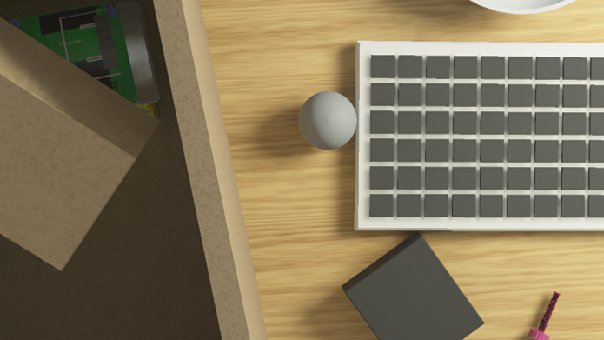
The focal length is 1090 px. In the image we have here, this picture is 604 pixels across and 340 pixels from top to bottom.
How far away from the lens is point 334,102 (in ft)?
2.362

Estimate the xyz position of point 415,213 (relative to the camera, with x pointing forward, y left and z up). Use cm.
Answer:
(74.3, -7.8, -3.0)

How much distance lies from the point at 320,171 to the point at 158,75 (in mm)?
130

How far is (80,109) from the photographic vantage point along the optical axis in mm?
569

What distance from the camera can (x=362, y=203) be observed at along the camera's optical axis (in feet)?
2.444

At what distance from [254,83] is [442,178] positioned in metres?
0.146

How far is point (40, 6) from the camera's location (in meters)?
0.743

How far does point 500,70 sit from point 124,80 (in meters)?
0.259

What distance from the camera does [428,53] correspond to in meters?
0.742

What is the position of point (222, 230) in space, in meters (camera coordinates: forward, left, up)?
(0.536, 0.039, -0.030)

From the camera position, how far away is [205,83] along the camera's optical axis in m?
0.601

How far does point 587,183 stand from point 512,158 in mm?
56

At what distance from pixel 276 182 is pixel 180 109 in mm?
230

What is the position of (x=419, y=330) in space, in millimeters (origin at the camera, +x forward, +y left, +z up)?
(733, -79, -108)

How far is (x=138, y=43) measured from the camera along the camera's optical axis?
643mm

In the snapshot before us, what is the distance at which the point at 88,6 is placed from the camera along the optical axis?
0.658m

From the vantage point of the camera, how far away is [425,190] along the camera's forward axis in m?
0.746

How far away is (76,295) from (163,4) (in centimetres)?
29.1
